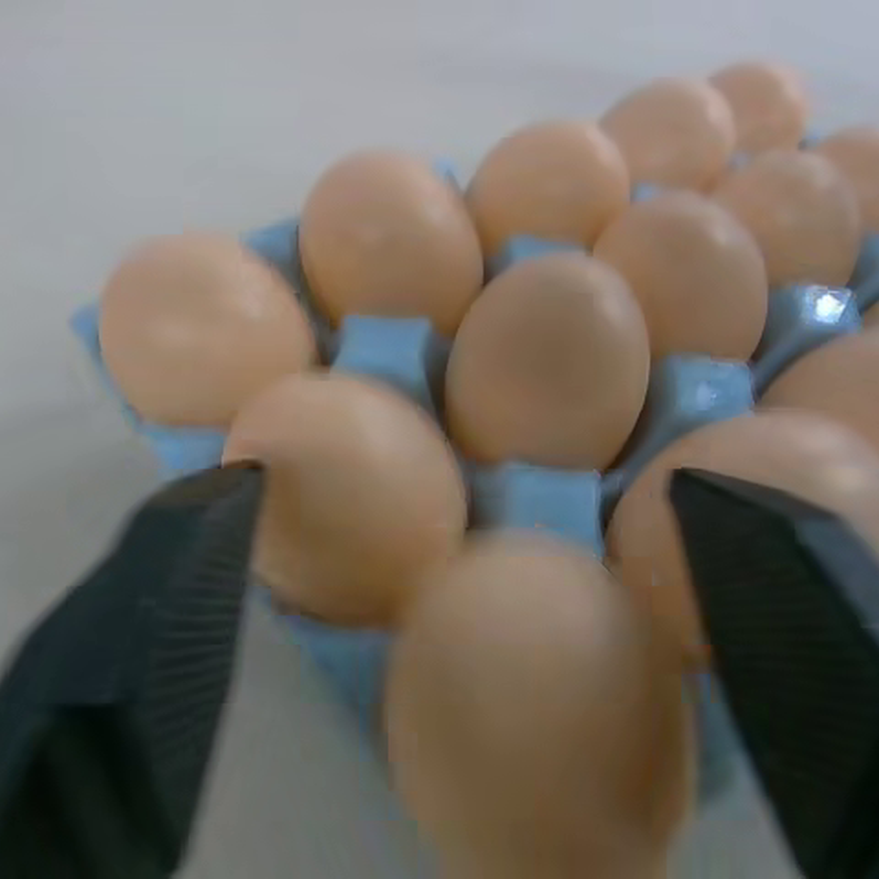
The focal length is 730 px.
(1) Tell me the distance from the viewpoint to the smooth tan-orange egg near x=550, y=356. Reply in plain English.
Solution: Along the camera's viewing axis, the smooth tan-orange egg near x=550, y=356 is 12.0 cm out.
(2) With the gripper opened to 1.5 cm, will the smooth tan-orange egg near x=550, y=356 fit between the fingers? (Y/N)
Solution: N
